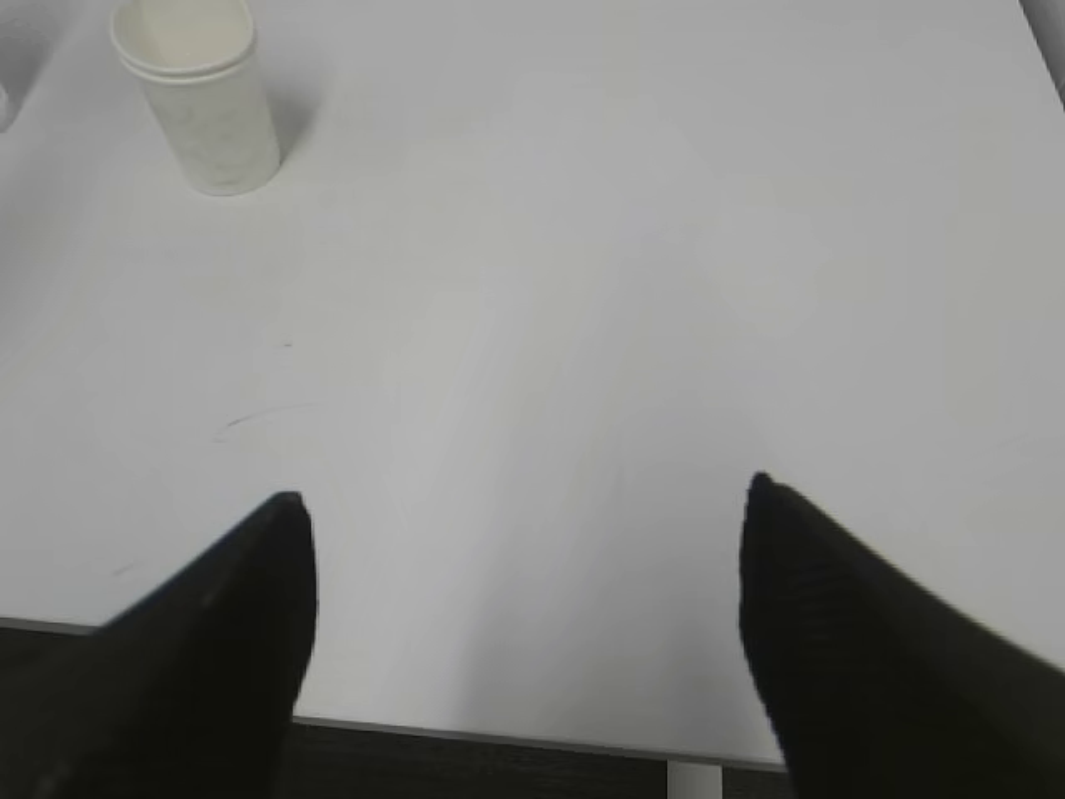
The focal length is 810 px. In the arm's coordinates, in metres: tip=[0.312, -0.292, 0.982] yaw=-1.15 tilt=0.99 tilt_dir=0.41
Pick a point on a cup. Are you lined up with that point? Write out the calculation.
Cup: at (190, 49)
Going straight down, the gripper lands at: (510, 748)
Offset right in the image ≈ -0.167 m
Offset up in the image ≈ 0.333 m
Image right, in the arm's axes = (cos(yaw), sin(yaw)) = (cos(-1.15), sin(-1.15)) = (0.408, -0.913)
Image up, in the arm's axes = (-sin(yaw), cos(yaw)) = (0.913, 0.408)
Move = offset right * image right + offset up * image up = -0.167 * (0.408, -0.913) + 0.333 * (0.913, 0.408) = (0.236, 0.288) m
Target = tip + move = (0.312, -0.292) + (0.236, 0.288) = (0.548, -0.004) m
Length of the move = sqrt(0.236^2 + 0.288^2) = 0.372 m
Lined up (within 0.02 m)? 0.372 >= 0.02, so no
